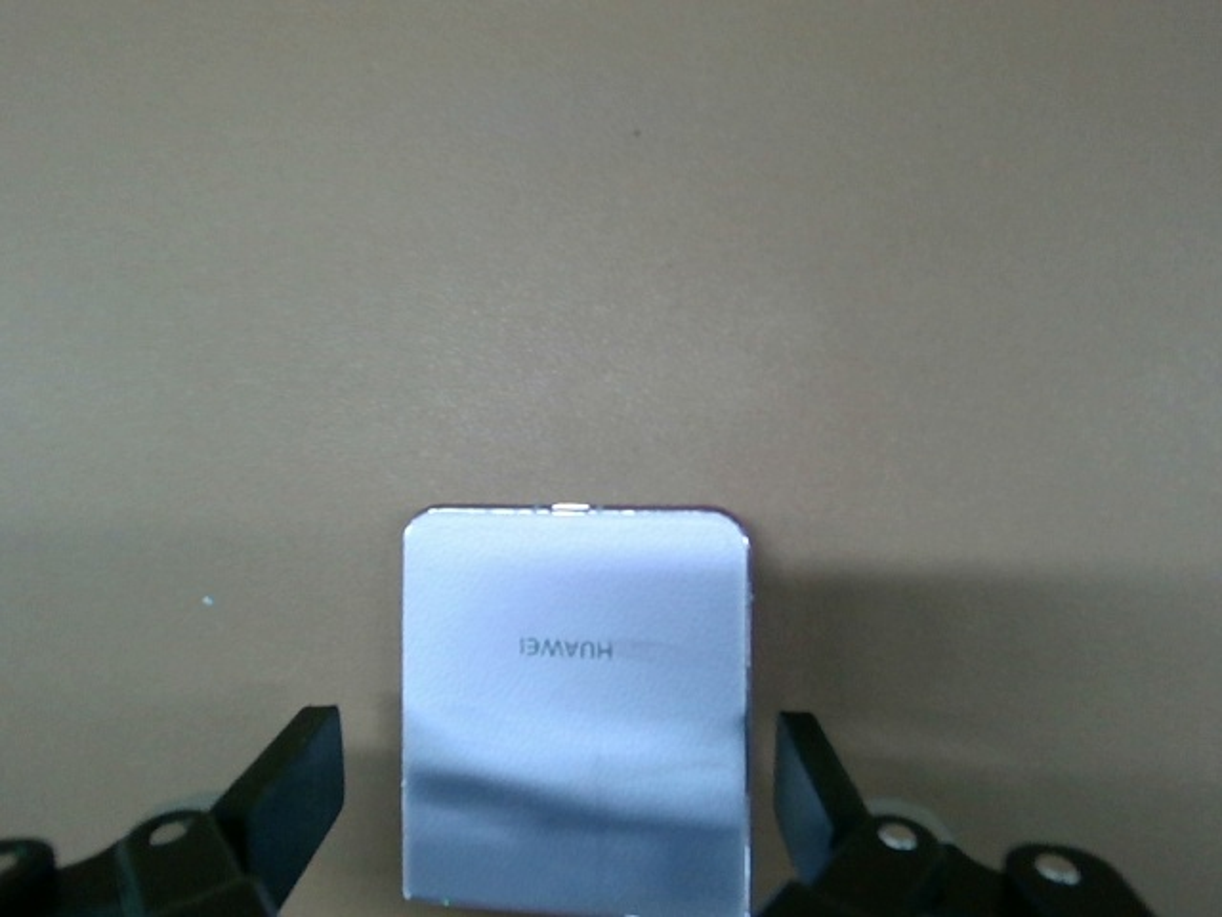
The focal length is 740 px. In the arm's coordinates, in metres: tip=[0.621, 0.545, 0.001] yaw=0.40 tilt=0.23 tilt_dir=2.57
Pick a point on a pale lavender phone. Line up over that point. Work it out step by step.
Pale lavender phone: at (573, 707)
Spot straight below the gripper: (567, 730)
Gap right in the image ≈ 0.004 m
Gap up in the image ≈ 0.008 m
Image right, in the arm's axes = (cos(yaw), sin(yaw)) = (cos(0.40), sin(0.40)) = (0.921, 0.389)
Image up, in the arm's axes = (-sin(yaw), cos(yaw)) = (-0.389, 0.921)
Move = gap right · image right + gap up · image up = 0.004 · (0.921, 0.389) + 0.008 · (-0.389, 0.921) = (0.001, 0.009) m
New position = tip + move = (0.621, 0.545) + (0.001, 0.009) = (0.622, 0.554) m
Distance to move = √(0.001² + 0.009²) = 0.009 m
Lined up before moving (within 0.02 m)? 0.009 < 0.02, so yes
